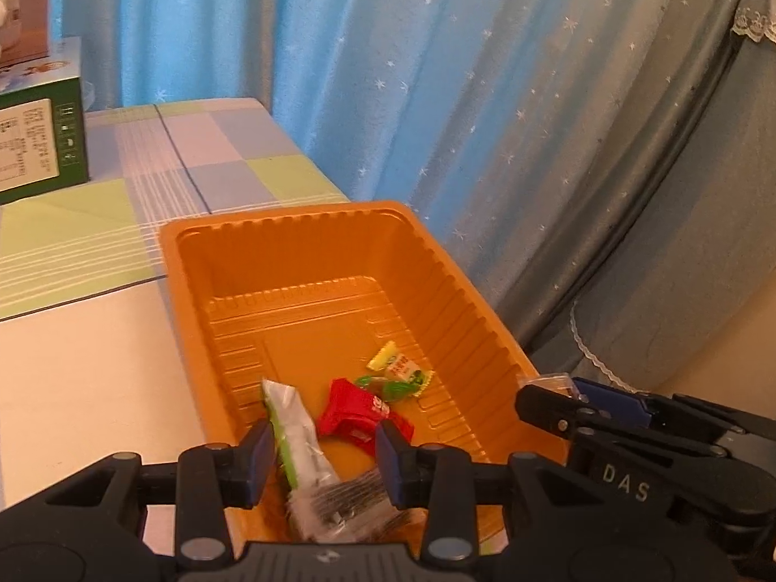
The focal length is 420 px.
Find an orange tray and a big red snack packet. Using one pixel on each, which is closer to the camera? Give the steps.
Orange tray: pixel (289, 296), depth ~ 35.9 cm
Big red snack packet: pixel (352, 415), depth ~ 26.6 cm
Depths: 26.6 < 35.9
Answer: big red snack packet
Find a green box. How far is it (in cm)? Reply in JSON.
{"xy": [3, 142], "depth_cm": 31.1}
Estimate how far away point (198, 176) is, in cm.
45.0
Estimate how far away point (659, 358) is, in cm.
90.2
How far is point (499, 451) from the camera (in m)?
0.288
